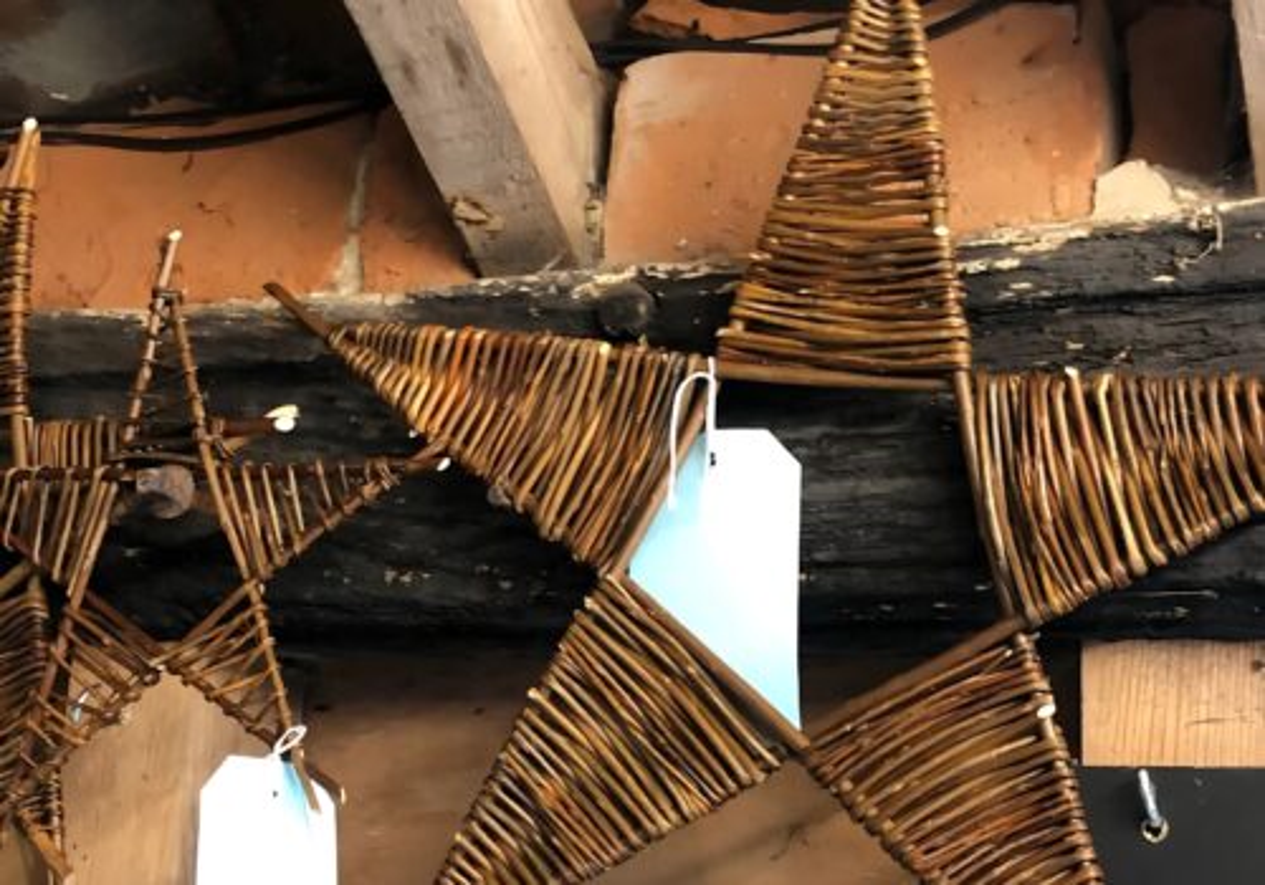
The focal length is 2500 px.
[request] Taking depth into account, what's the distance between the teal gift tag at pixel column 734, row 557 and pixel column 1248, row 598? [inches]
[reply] roughly 8.6 inches
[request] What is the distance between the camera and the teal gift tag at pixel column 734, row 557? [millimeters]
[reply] Estimated at 1068 millimeters.
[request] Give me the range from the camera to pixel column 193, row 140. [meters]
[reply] Pixel column 193, row 140 sits about 1.440 meters away.
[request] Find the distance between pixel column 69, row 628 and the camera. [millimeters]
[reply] I'd say 1159 millimeters.
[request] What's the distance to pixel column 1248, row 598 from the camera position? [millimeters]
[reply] About 1062 millimeters from the camera.
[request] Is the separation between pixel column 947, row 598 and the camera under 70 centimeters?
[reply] No
